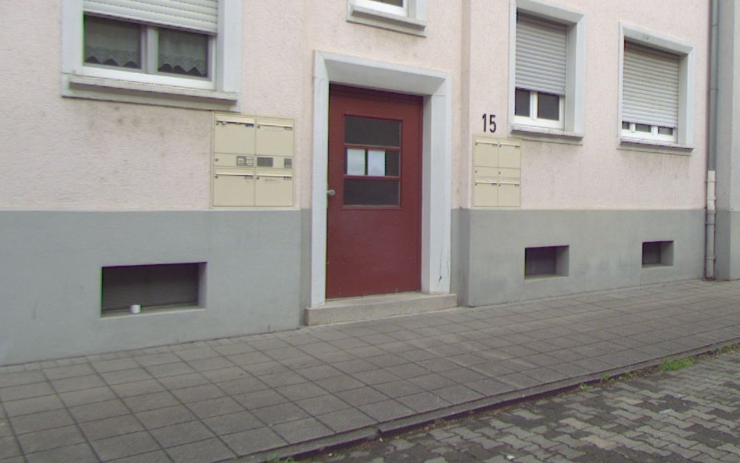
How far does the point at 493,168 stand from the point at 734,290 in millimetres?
4135

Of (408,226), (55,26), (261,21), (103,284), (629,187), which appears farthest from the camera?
(629,187)

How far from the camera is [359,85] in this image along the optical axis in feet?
23.8

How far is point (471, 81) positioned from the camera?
7660mm

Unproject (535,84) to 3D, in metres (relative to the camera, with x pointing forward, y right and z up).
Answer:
(8.39, 2.07, 1.77)

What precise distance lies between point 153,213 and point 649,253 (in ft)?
24.0

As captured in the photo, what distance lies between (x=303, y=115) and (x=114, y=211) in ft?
6.27

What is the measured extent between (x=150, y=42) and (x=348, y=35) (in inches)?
74.2

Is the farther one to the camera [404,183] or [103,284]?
[404,183]

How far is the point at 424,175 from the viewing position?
25.2ft

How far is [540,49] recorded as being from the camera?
8.41 metres

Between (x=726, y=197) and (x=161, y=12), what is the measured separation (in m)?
8.53

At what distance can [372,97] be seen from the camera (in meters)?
7.31

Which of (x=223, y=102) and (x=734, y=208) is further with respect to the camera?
(x=734, y=208)

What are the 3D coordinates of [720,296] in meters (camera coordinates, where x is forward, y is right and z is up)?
(8.59, 4.58, -0.83)

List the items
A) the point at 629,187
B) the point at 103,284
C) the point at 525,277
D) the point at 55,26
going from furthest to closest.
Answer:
the point at 629,187 > the point at 525,277 > the point at 103,284 > the point at 55,26

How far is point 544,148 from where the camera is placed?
8.30m

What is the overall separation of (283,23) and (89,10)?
5.13 ft

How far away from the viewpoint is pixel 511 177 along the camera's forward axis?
8001mm

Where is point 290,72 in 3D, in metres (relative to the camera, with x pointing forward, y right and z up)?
(6.46, -0.72, 1.41)

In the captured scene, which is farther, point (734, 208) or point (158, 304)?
point (734, 208)

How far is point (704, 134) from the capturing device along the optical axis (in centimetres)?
1025

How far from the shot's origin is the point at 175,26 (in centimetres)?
604
